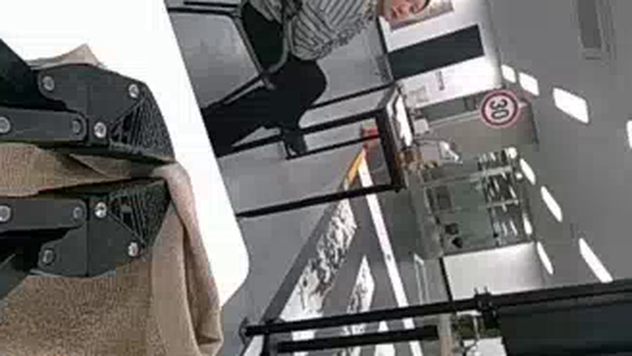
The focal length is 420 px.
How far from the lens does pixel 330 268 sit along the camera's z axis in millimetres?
3472

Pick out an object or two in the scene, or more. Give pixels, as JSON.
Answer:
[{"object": "towel", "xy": [93, 322]}]

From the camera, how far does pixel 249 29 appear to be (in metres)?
1.846

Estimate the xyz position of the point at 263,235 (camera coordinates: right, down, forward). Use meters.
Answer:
(-0.322, 0.348, 2.536)

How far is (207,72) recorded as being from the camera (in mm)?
2477

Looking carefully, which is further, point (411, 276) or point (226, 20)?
point (411, 276)

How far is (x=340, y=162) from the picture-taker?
4.519 m

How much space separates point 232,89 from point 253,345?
1539 mm

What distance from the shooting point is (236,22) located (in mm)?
1874

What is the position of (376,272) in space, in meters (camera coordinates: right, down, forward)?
(0.692, 1.080, 4.827)

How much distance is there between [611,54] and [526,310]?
3.636m

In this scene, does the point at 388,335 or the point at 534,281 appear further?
the point at 534,281

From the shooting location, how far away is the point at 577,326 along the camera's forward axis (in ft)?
5.181

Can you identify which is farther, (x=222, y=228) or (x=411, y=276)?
(x=411, y=276)

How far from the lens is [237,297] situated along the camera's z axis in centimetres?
213.7

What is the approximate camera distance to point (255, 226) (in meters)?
2.478

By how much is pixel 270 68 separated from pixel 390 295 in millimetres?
4018

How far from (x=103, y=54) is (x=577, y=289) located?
5.826 feet
